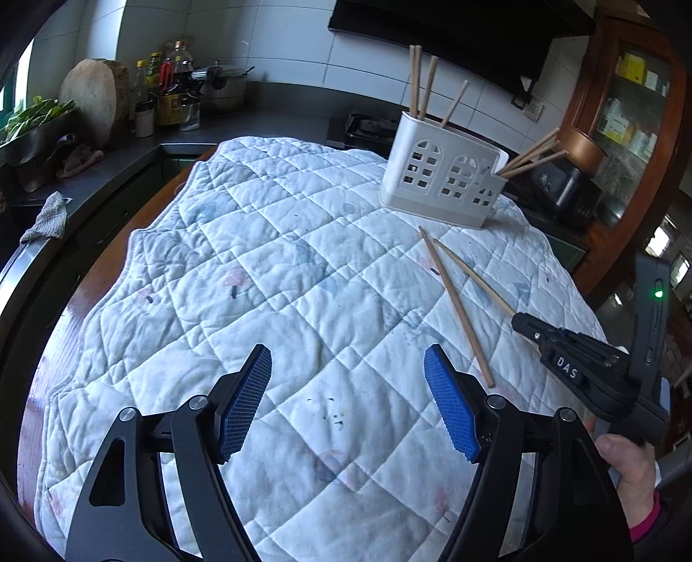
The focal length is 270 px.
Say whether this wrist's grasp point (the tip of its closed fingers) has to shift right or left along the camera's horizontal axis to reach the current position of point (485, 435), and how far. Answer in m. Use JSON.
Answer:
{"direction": "right", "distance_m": 0.042}

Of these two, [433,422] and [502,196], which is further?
[502,196]

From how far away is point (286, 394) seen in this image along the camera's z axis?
0.167 m

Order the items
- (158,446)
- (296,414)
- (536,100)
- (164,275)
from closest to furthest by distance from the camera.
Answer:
(158,446), (296,414), (164,275), (536,100)

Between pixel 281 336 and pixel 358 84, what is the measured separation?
105.8 cm

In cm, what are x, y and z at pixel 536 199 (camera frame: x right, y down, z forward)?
(76.7, -32.6, 86.1)

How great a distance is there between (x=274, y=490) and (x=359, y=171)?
0.487 m

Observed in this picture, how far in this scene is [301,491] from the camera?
12.1 cm

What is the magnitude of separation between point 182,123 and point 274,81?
469 mm

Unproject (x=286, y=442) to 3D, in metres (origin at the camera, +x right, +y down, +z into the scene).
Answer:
(-0.039, 0.102, 0.143)

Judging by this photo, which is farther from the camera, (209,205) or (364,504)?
(209,205)

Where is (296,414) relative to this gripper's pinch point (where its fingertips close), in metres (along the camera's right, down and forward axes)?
(-0.034, 0.055, 0.028)

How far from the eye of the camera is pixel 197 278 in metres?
0.217

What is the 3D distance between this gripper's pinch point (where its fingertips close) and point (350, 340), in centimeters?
8.1

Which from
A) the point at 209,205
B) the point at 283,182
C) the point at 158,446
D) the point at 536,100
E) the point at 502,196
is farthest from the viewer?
the point at 536,100

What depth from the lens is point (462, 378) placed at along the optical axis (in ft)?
0.296

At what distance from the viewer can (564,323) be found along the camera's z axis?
11.82 inches

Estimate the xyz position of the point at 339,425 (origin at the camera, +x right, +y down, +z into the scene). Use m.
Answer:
(-0.006, 0.097, 0.159)

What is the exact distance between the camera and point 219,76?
23.42 inches

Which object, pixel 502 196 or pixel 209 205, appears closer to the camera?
pixel 209 205

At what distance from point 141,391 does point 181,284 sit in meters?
0.105

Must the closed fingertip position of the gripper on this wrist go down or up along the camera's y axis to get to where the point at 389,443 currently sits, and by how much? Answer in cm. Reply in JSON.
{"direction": "down", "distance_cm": 7.6}

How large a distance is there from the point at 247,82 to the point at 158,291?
101.2cm

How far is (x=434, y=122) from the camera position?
34.3 cm

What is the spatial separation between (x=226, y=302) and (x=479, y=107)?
124.4 cm

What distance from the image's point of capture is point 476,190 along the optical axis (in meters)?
0.365

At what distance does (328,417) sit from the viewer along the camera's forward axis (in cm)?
16.1
